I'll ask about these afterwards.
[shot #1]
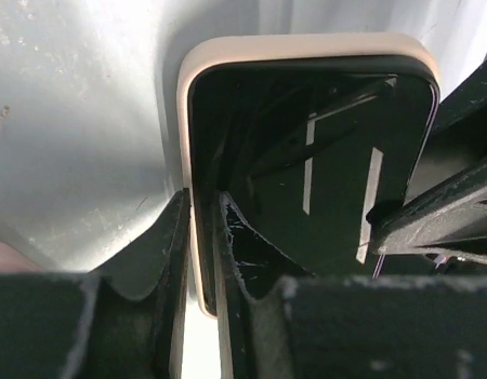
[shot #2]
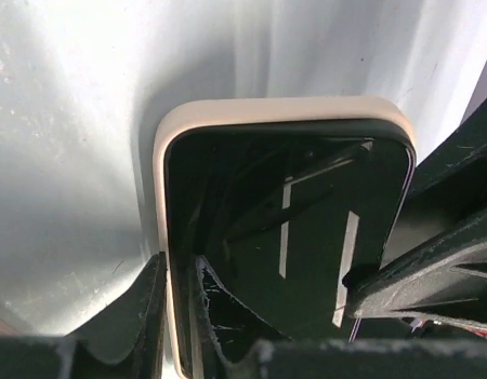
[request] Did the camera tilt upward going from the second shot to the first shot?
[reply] no
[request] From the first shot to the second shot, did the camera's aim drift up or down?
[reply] up
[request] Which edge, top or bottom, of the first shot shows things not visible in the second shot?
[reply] bottom
